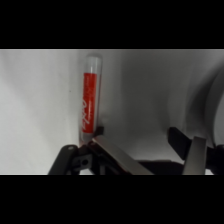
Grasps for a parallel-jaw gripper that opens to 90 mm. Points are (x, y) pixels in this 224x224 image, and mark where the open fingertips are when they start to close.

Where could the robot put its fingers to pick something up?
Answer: [[74, 98], [109, 100]]

